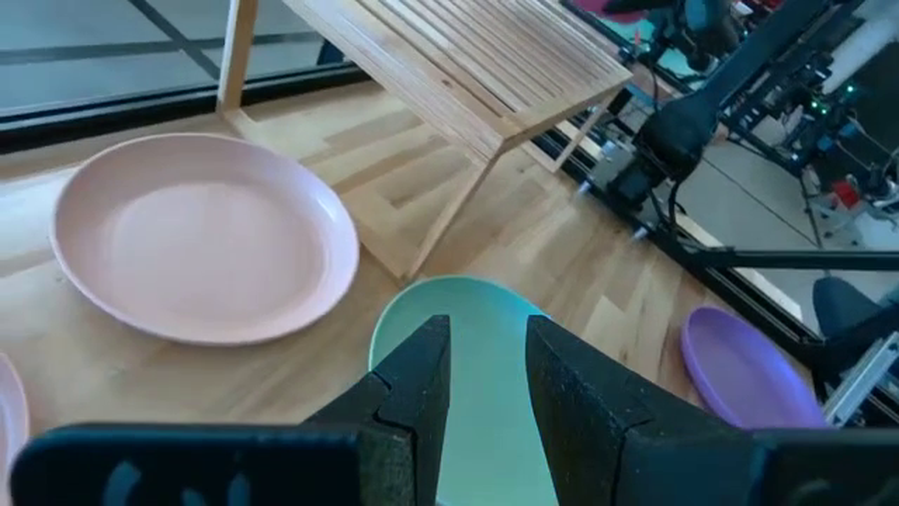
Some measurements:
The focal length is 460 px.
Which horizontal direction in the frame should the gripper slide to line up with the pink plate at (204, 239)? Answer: left
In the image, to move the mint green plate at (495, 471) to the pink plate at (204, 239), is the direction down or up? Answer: up
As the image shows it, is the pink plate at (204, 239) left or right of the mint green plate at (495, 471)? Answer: left
